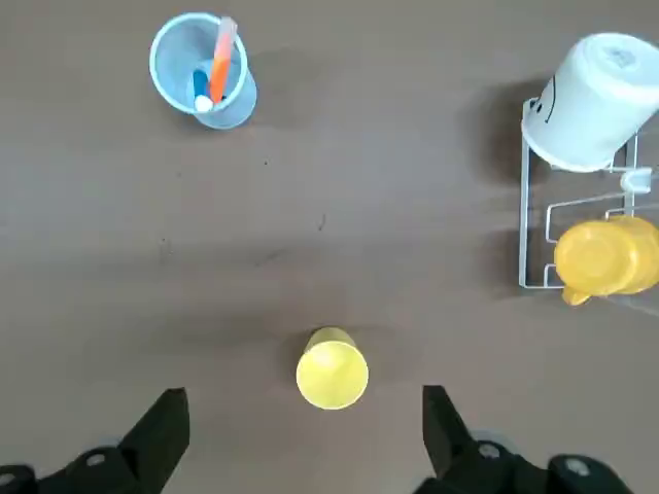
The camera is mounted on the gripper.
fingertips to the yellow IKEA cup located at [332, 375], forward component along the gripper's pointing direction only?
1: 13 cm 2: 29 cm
2
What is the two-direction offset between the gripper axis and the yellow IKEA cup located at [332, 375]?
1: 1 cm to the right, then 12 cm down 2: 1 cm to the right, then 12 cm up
1
